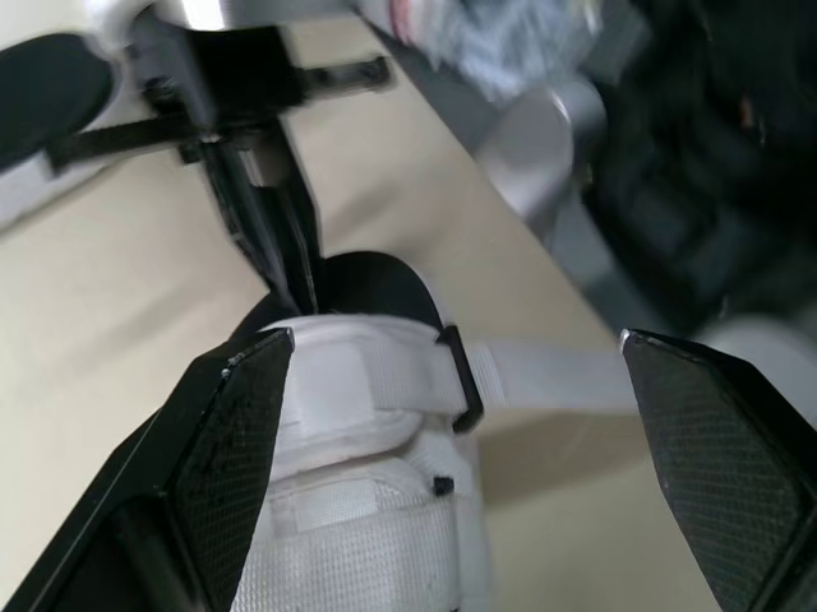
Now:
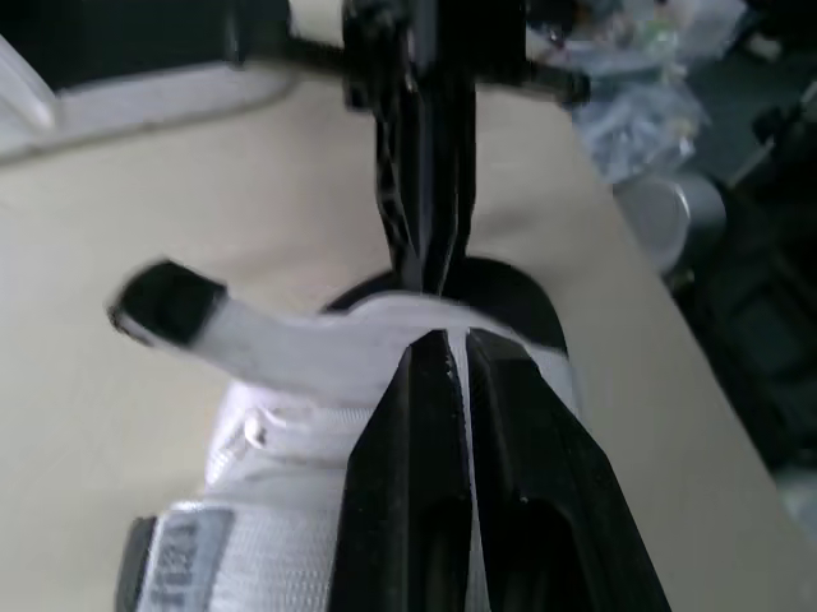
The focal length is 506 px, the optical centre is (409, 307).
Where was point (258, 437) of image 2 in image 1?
hidden
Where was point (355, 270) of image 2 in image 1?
[242, 294]
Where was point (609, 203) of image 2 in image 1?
[457, 160]
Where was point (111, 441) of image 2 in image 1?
hidden
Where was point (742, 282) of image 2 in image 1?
[630, 173]
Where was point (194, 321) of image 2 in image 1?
moved
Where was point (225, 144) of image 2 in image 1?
[99, 206]
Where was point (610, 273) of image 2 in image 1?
[467, 228]
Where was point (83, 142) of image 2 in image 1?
out of view
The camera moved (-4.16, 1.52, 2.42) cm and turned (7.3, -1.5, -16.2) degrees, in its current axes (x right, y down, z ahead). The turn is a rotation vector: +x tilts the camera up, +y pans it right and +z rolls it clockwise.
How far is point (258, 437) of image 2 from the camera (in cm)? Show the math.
Same point in image 1: hidden, so can't triangulate
Depth ≈ 10.0 cm
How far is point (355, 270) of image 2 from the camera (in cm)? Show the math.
Same point in image 1: (242, 294)
Lens distortion: small
Corrected for the turn = (242, 294) rotated by (-7.3, 1.5, 16.2) degrees = (258, 314)
Disparity in x = 258 − 355 = -97 px
Pixels from centre = 258 − 409 = -151 px
Depth = (focal length × move right − pixels from centre × move ahead) / disparity = (506 × (-4.16) − (-151) × 2.42) / (-97) = (-2104.96 − (-365.42)) / (-97) = -1739.54 / (-97) = 17.9 cm
